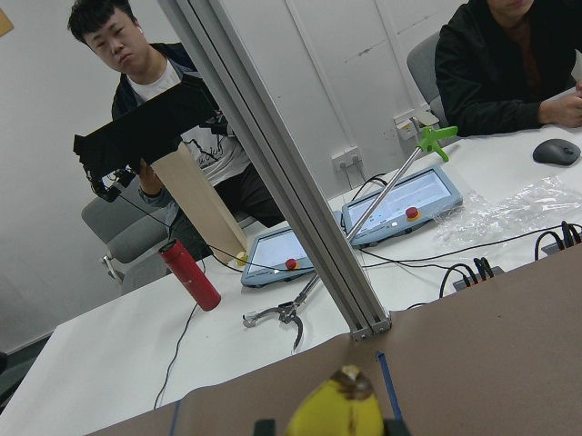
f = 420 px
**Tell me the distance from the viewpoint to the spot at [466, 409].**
535 mm

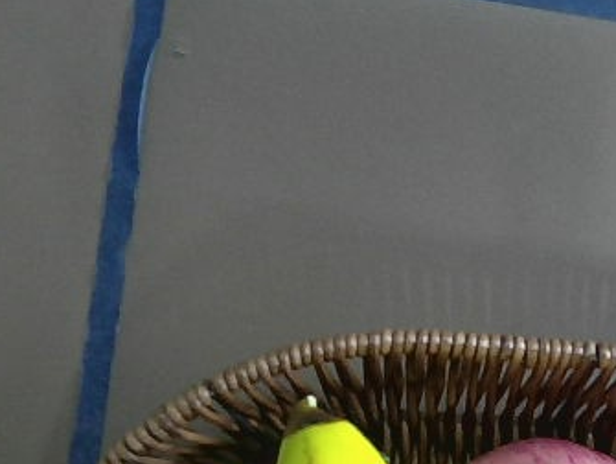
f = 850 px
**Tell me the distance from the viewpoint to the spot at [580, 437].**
268 mm

